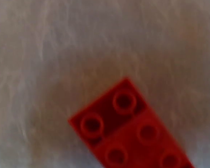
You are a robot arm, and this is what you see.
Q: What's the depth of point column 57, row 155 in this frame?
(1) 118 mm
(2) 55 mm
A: (1) 118 mm
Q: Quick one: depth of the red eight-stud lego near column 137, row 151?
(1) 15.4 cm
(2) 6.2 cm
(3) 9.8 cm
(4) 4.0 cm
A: (3) 9.8 cm
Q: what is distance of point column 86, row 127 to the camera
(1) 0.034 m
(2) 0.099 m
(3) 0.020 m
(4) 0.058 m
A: (2) 0.099 m
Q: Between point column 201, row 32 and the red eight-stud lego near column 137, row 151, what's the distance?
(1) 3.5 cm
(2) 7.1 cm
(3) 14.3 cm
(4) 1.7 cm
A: (2) 7.1 cm
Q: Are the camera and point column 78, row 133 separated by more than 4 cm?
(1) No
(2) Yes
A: (2) Yes
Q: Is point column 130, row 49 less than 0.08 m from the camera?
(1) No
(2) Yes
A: (1) No
